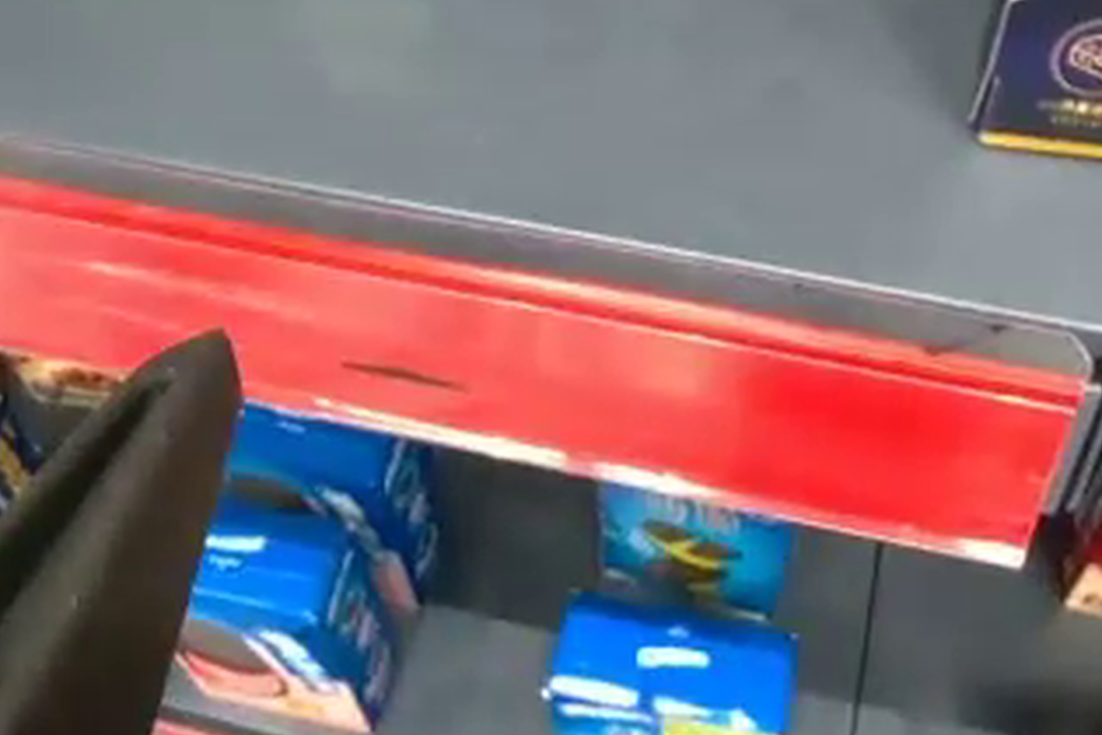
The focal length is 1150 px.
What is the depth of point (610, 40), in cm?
24.9
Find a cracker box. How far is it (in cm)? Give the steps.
Location: (666, 677)
Edge pixels: (552, 677), (782, 734)
Size in pixels = √((782 - 552)² + (734 - 677)²) = 237 px
Actual size ≈ 9.3 cm
Depth = focal length × actual size / size in pixels = 1150 × 9.3 / 237 = 45.1 cm
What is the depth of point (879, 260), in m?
0.210
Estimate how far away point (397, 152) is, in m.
0.231
